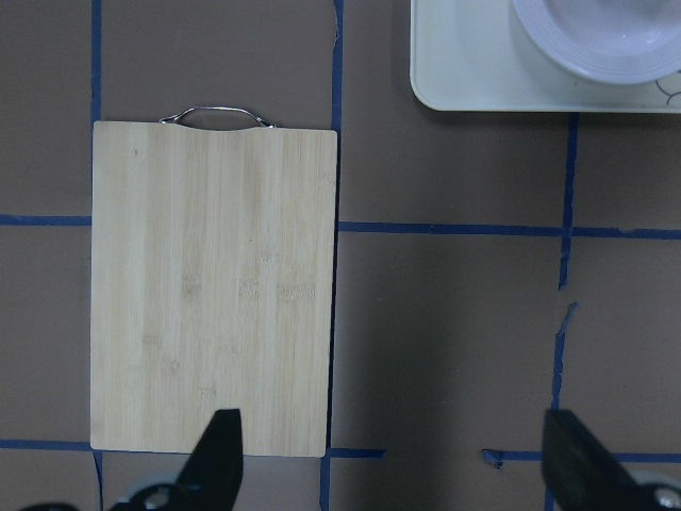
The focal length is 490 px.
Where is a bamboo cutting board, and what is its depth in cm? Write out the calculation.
Location: (214, 220)
Endpoints: (92, 285), (331, 293)
Size in pixels = √((331 - 92)² + (293 - 285)²) = 239 px
Actual size ≈ 24.2 cm
Distance from the camera = focal length · actual size / size in pixels = 490 · 24.2 / 239 = 49.6 cm
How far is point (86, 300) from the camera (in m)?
0.509
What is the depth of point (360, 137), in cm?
49.9
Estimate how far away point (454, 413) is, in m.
0.518
